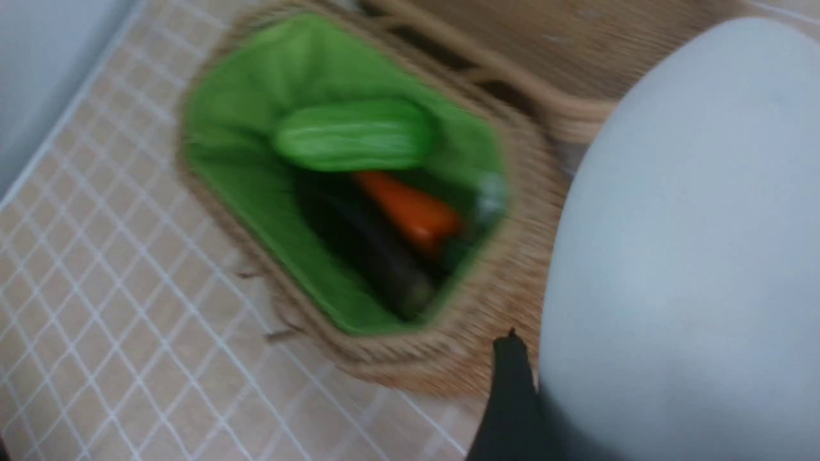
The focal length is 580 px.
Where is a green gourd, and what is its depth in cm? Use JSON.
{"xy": [362, 135], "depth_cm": 40.4}
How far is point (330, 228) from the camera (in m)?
0.430
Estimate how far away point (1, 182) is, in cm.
74.3
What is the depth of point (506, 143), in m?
0.324
